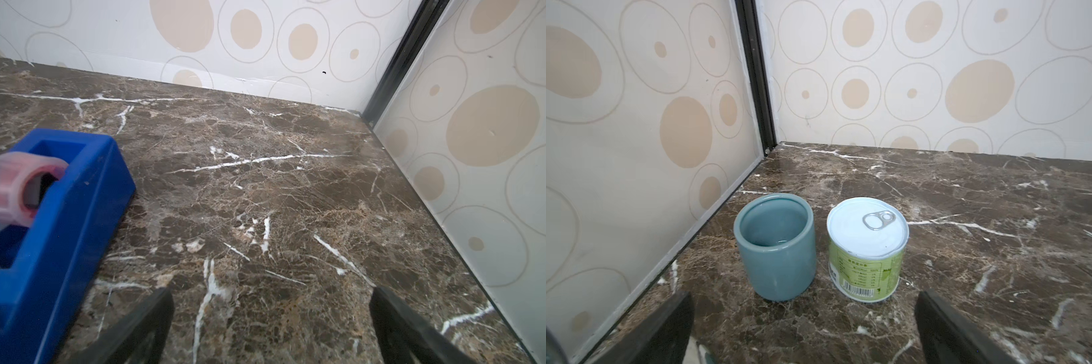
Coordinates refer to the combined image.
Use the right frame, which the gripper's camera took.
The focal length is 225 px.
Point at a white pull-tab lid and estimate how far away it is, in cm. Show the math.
Pixel: (867, 250)
Endpoints: (827, 228), (907, 228)
Size in the image = 907 - 827 = 80 px
True size ≈ 7.4 cm
Depth = focal length * true size / size in the image = 225 * 7.4 / 80 = 20.8 cm
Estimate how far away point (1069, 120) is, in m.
0.39
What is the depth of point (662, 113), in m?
0.32
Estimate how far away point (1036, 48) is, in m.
0.36
